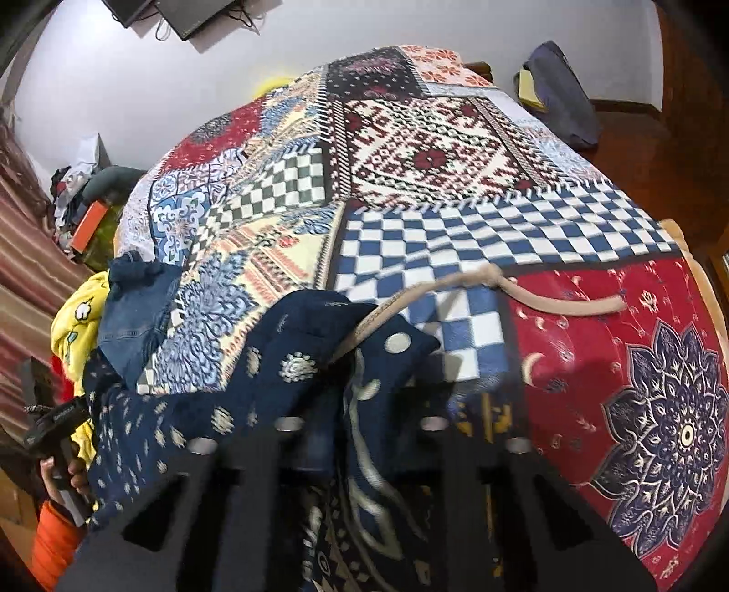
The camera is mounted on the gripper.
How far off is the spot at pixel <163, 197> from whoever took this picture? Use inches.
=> about 15.5 inches
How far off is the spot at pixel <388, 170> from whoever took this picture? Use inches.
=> about 10.5 inches
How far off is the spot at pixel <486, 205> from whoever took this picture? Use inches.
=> about 7.6 inches
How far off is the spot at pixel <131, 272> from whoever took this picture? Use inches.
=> about 13.8 inches
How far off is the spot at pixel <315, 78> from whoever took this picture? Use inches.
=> about 14.1 inches
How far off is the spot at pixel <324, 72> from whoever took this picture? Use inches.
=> about 14.2 inches
